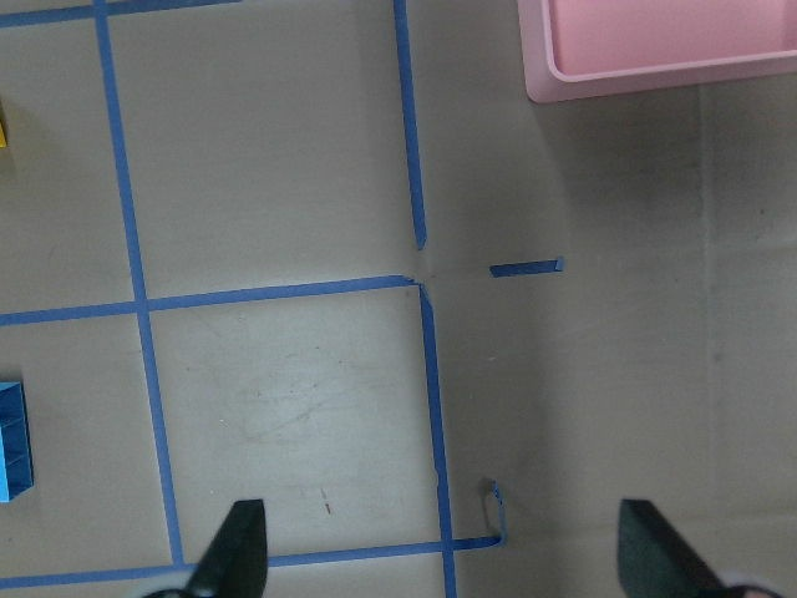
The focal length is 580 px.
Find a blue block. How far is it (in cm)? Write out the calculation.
Location: (15, 464)
Endpoints: (16, 383), (16, 495)
Apparent size = 495 − 383 = 112 px
Real size ≈ 9.4 cm
Depth = focal length × real size / apparent size = 580 × 9.4 / 112 = 48.7 cm
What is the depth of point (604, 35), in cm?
46.4
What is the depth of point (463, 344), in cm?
49.5
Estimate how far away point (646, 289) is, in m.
0.489
